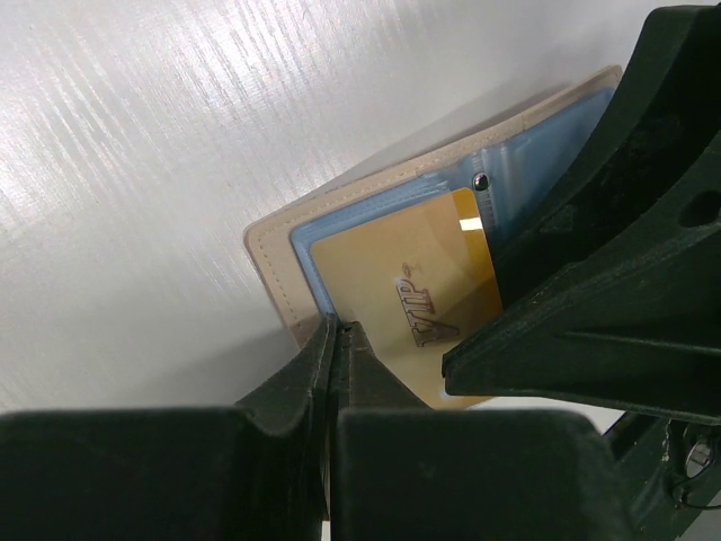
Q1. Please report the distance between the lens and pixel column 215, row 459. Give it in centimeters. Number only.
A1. 3.3

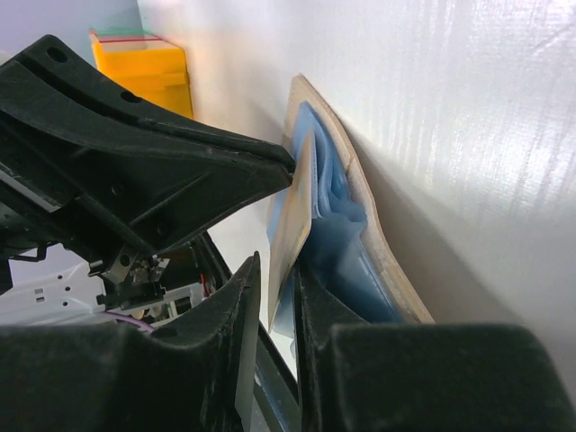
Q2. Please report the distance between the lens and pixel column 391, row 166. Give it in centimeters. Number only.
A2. 11.5

